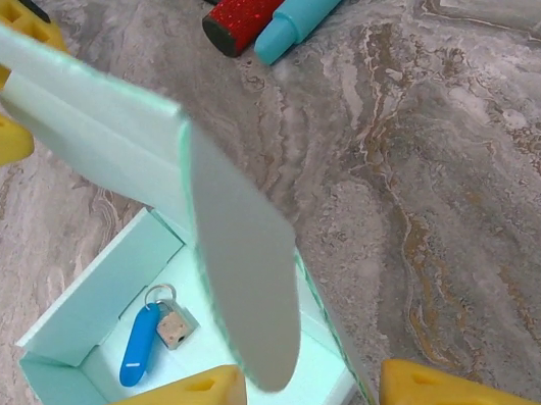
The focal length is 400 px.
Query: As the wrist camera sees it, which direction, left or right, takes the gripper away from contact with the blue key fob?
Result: Right
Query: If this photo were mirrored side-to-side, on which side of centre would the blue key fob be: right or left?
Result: Right
